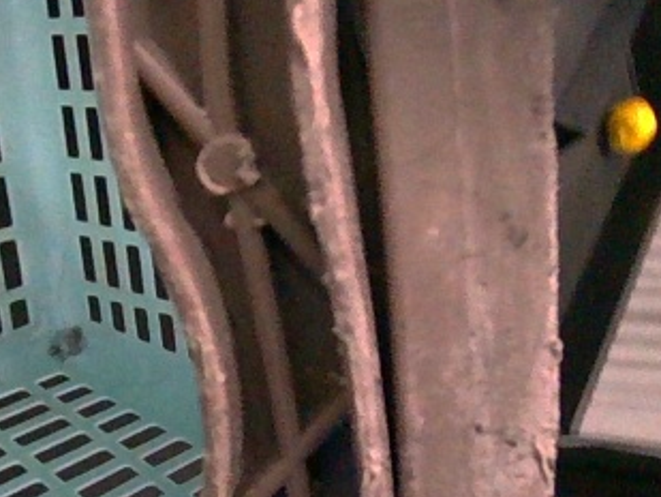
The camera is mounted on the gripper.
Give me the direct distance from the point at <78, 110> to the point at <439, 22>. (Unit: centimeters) 30.5
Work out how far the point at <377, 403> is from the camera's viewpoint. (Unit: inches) 2.8
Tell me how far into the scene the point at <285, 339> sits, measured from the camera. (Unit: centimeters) 7.6
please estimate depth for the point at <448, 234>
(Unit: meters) 0.071
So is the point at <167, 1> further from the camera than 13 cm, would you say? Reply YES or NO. NO
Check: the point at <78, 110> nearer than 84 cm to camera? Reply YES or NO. YES
